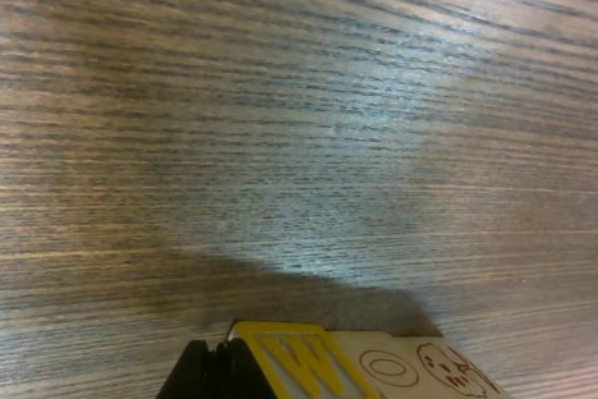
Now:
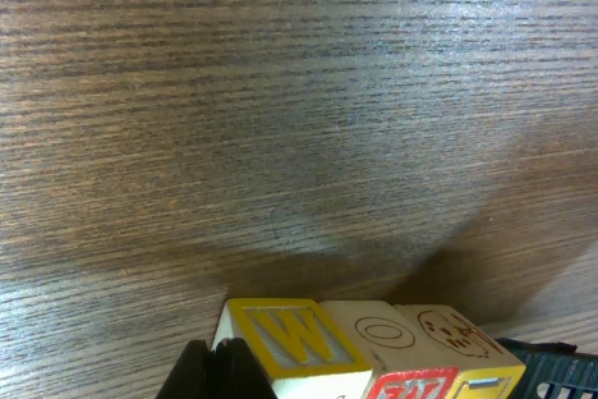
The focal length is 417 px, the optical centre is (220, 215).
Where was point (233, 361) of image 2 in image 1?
on the gripper
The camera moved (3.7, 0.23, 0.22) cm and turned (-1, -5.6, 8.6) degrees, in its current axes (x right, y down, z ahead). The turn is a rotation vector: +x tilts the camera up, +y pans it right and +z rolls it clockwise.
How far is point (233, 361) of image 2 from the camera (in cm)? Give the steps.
In image 1: it moves with the camera, so can't triangulate
Estimated depth ≈ 8.1 cm
